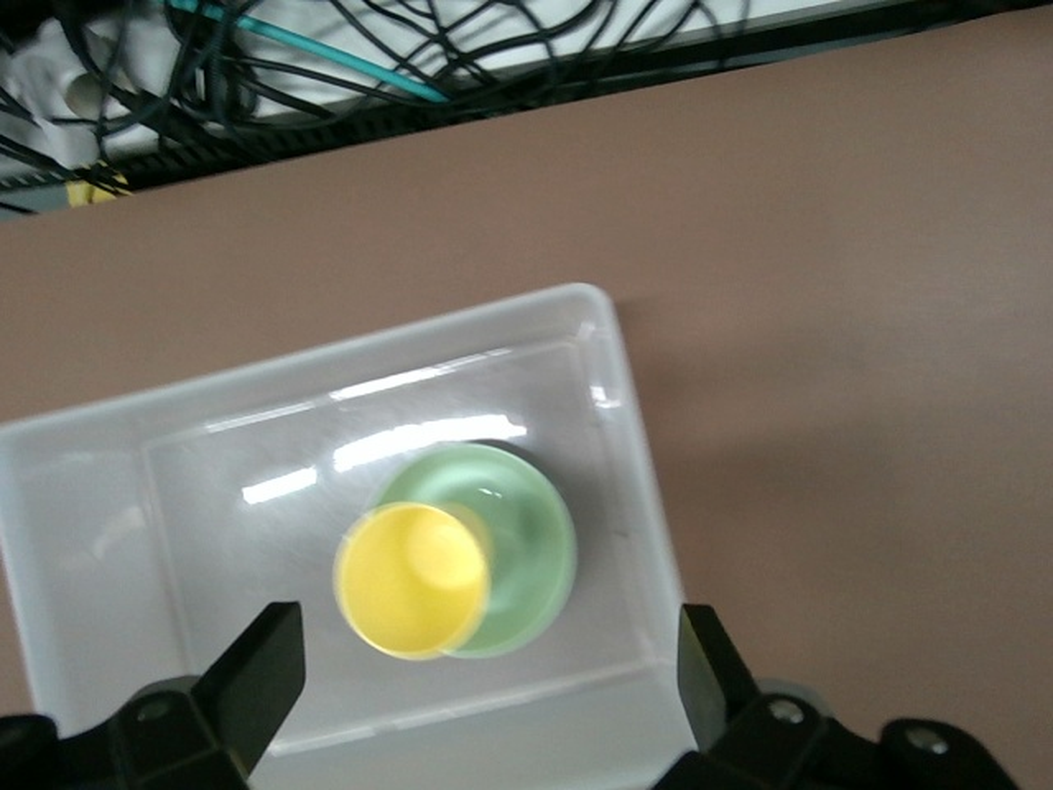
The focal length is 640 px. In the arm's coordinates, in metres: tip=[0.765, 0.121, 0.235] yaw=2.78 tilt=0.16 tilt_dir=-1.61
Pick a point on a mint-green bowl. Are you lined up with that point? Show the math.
Mint-green bowl: at (517, 535)
Going straight down, the gripper lands at: (536, 527)
Offset right in the picture ≈ -0.012 m
Offset up in the picture ≈ -0.007 m
Picture right, in the arm's axes = (cos(yaw), sin(yaw)) = (cos(2.78), sin(2.78)) = (-0.935, 0.354)
Picture up, in the arm's axes = (-sin(yaw), cos(yaw)) = (-0.354, -0.935)
Move = offset right × picture right + offset up × picture up = -0.012 × (-0.935, 0.354) + (-0.007) × (-0.354, -0.935) = (0.014, 0.002) m
Target = tip + move = (0.765, 0.121) + (0.014, 0.002) = (0.779, 0.123) m
Length of the move = √(0.014² + 0.002²) = 0.014 m
Lined up (within 0.02 m)? 0.014 < 0.02, so yes
